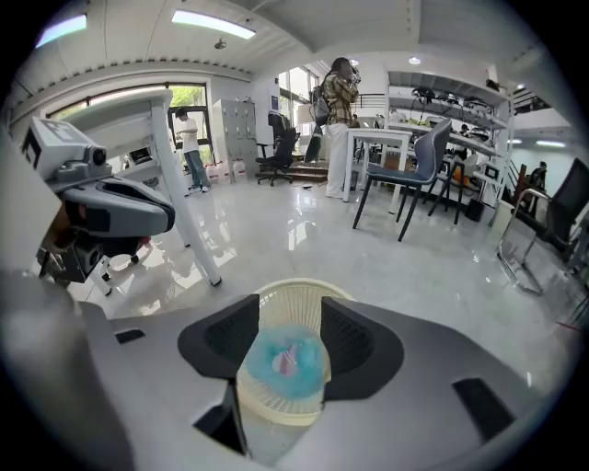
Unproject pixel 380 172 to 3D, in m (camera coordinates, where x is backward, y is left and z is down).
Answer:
(-0.760, -0.569, -0.367)

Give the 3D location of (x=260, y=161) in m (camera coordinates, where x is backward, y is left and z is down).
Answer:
(-2.323, 0.541, -1.235)

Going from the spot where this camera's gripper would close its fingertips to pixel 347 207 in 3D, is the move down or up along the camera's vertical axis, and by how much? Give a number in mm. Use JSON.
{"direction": "up", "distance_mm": 289}

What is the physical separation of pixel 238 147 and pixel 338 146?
2481 millimetres

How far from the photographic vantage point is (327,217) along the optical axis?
1.19 metres

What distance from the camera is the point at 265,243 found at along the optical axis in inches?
36.12

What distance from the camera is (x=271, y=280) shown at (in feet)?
2.15

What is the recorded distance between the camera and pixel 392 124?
141.2 centimetres

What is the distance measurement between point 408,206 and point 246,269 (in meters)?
1.83

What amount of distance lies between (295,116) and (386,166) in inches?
173.12

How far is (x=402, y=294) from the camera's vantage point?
0.50 m

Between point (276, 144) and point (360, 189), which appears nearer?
point (360, 189)

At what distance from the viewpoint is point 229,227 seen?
114.0 cm

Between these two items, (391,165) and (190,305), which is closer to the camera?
(190,305)

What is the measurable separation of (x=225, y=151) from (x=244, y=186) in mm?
1047

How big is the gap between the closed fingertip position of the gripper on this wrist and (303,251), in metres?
0.72

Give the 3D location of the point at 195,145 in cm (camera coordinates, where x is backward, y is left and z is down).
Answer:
(-207.9, 179.6, -158.9)

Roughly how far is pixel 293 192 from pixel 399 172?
1336 mm

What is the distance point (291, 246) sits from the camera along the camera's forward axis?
86.8cm

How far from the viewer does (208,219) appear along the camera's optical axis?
51.96 inches

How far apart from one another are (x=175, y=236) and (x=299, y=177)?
229.9 centimetres

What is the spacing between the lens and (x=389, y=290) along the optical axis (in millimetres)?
534

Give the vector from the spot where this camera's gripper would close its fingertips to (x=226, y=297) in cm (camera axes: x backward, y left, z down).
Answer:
(-46.2, 28.7, 25.6)

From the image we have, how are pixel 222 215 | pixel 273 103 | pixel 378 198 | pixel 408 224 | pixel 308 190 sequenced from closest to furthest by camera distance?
pixel 408 224 < pixel 222 215 < pixel 378 198 < pixel 308 190 < pixel 273 103

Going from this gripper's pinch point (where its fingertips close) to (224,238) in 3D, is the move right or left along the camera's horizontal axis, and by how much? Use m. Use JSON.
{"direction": "left", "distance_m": 0.499}

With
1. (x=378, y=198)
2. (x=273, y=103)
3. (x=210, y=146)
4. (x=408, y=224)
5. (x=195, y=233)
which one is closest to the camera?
(x=195, y=233)

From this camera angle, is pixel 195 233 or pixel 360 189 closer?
pixel 195 233
